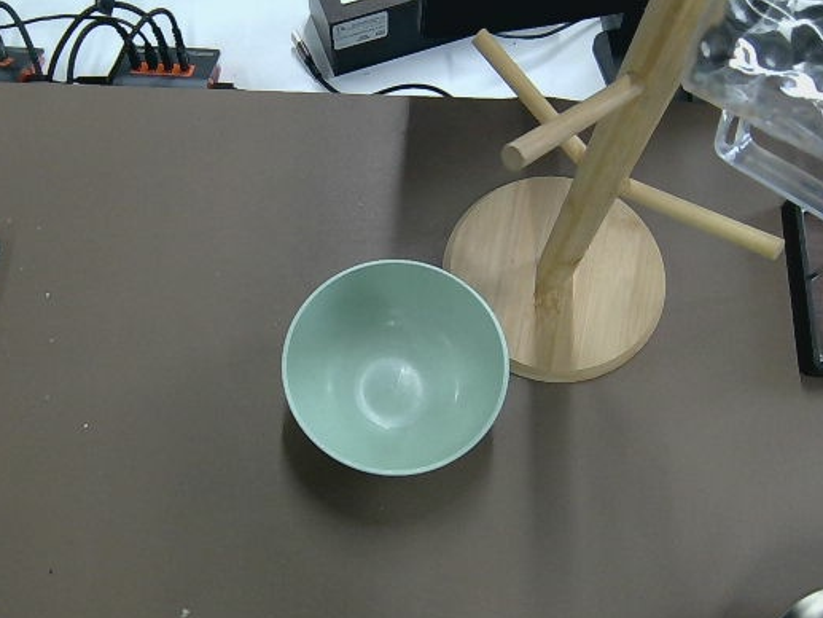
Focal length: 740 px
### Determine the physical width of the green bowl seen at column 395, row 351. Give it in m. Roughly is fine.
Approx. 0.13 m

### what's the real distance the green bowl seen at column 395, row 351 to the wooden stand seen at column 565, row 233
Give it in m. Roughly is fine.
Approx. 0.13 m

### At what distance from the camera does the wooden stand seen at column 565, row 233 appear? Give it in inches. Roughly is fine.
Approx. 17 in

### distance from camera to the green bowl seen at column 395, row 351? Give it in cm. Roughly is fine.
Approx. 49 cm

